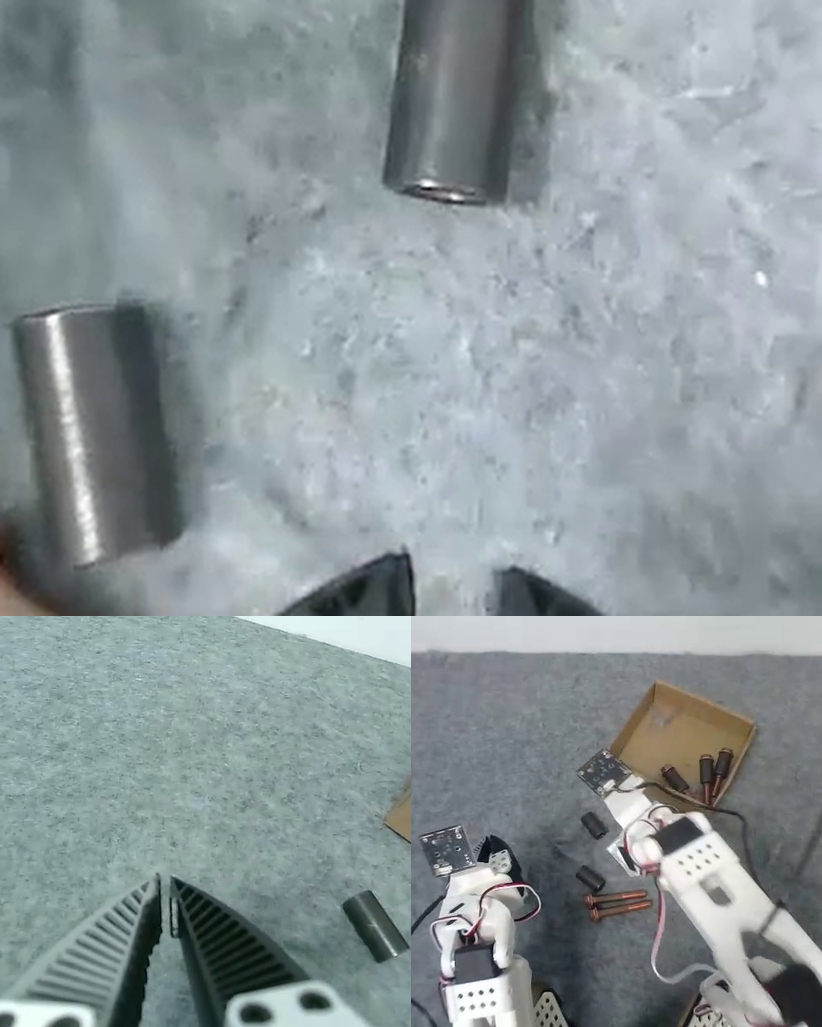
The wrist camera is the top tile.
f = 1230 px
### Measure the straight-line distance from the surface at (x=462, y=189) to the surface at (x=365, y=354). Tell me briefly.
About 31 mm apart.

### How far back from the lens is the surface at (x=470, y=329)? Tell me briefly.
Around 190 mm.

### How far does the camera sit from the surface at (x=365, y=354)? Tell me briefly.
Estimated at 190 mm.

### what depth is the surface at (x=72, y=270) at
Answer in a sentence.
Its depth is about 190 mm.

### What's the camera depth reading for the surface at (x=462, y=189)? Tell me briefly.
Approximately 177 mm.

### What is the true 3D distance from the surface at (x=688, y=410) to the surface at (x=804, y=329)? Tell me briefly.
roughly 22 mm

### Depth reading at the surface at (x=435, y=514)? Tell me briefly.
188 mm or so.

